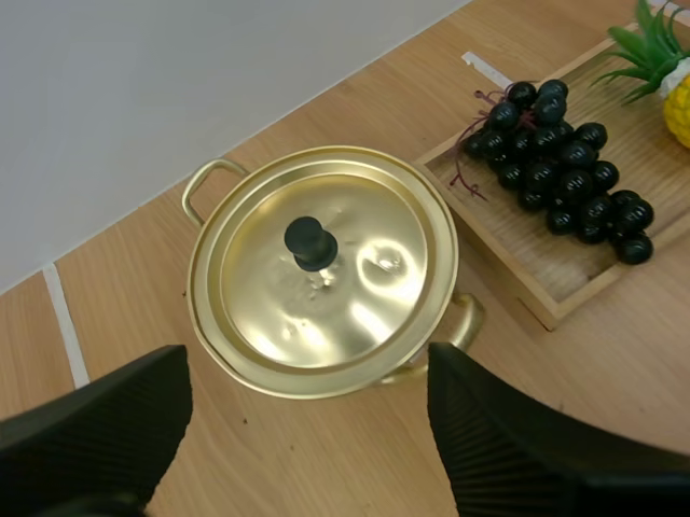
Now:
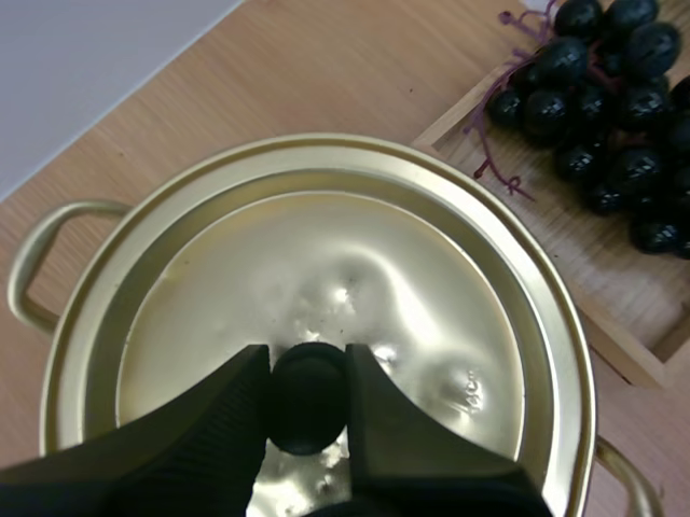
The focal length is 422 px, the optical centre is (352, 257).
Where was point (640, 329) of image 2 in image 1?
[555, 289]
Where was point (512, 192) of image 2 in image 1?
[473, 194]
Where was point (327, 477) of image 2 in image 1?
[313, 293]
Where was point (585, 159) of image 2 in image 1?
[515, 172]
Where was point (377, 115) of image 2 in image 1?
[400, 152]
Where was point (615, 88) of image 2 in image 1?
[534, 131]
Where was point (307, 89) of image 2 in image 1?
[359, 136]
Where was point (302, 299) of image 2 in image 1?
[321, 215]
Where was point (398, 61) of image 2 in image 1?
[419, 122]
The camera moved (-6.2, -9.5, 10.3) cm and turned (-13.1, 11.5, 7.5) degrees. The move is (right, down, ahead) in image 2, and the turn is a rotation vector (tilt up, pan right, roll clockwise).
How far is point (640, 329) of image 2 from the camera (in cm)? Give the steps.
In image 1: (555, 289)
Lens distortion: small
Corrected for the turn = (555, 289) rotated by (13.1, -11.5, -7.5) degrees = (457, 173)
Parallax in x = 457 - 640 = -183 px
Pixels from centre = 457 - 352 = 105 px
Depth = (focal length × move right - pixels from centre × move ahead) / parallax = (422 × (-6.2) - 105 × 10.3) / (-183) = (-2616.4 - 1081.5) / (-183) = -3697.9 / (-183) = 20.2 cm
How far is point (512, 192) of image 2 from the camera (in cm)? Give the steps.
In image 1: (473, 194)
Lens distortion: small
Corrected for the turn = (473, 194) rotated by (13.1, -11.5, -7.5) degrees = (374, 84)
Parallax in x = 374 - 512 = -138 px
Pixels from centre = 374 - 352 = 22 px
Depth = (focal length × move right - pixels from centre × move ahead) / parallax = (422 × (-6.2) - 22 × 10.3) / (-138) = (-2616.4 - 226.6) / (-138) = -2843 / (-138) = 20.6 cm
